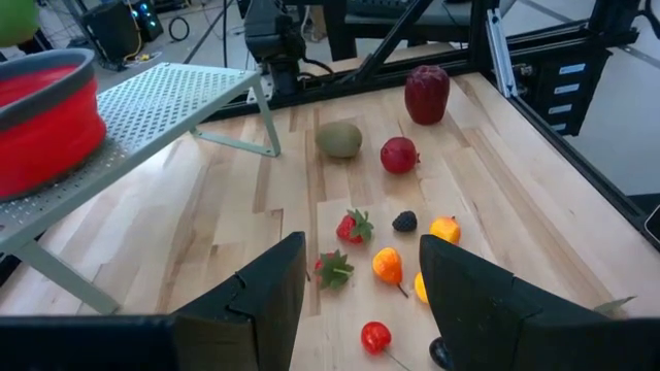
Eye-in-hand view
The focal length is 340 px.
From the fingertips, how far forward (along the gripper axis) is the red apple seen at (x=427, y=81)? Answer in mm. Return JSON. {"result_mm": 404}
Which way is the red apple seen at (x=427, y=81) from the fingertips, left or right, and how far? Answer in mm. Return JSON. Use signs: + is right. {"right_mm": 123}
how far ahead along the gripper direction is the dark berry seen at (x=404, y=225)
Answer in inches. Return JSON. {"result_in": 9.1}
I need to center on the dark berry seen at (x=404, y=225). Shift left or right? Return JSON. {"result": "right"}
